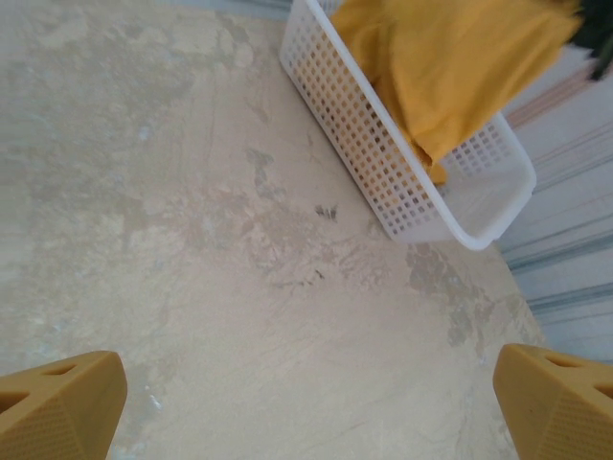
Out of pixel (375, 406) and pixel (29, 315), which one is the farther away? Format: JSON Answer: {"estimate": "pixel (375, 406)"}
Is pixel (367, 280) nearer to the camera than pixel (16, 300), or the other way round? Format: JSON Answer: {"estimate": "pixel (16, 300)"}
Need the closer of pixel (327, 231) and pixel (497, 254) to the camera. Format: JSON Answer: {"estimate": "pixel (327, 231)"}
